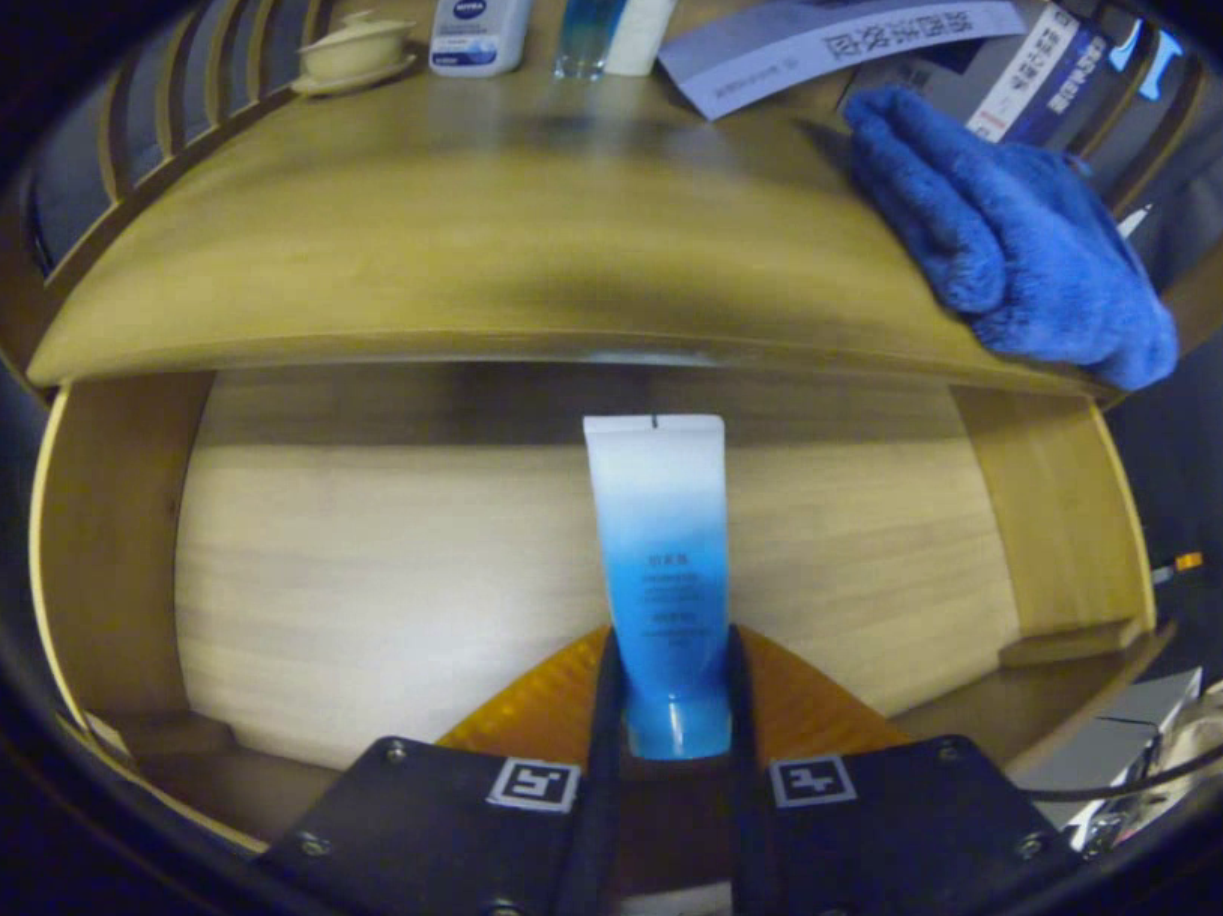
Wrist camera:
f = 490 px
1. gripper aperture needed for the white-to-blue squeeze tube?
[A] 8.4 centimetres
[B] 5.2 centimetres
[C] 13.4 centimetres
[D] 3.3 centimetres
D
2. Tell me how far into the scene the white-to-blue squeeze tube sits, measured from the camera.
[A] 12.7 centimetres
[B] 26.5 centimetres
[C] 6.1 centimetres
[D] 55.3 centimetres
A
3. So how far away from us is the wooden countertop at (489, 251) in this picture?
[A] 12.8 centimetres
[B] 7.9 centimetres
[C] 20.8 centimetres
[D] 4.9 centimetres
A
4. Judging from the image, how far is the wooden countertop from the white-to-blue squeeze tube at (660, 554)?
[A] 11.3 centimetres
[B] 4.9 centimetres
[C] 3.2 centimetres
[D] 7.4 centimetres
A
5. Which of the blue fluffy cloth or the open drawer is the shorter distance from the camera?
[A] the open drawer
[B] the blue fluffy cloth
B
